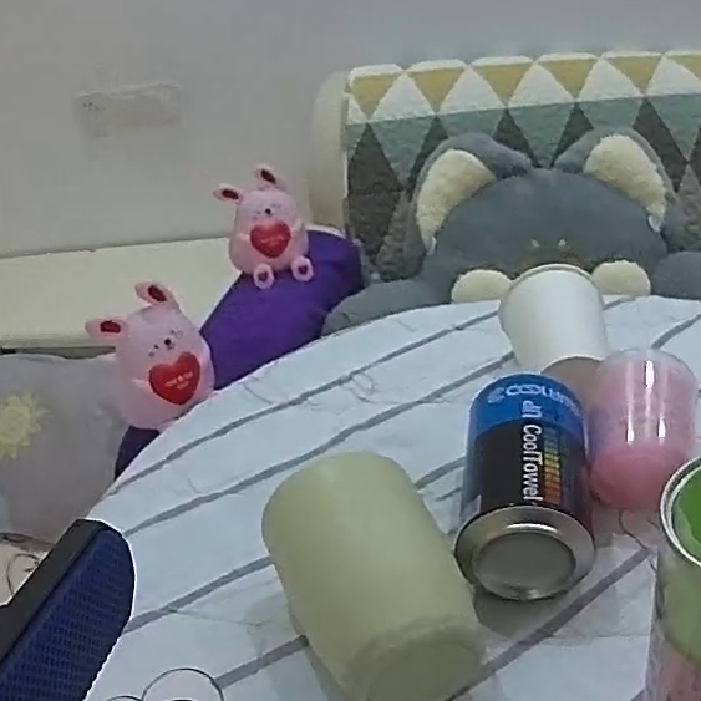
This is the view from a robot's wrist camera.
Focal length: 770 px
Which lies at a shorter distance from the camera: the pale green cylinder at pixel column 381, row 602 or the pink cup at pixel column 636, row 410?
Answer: pale green cylinder
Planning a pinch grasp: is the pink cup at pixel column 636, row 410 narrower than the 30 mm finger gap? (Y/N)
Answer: N
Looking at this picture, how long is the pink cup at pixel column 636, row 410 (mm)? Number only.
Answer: 86
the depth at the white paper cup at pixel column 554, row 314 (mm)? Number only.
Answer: 483
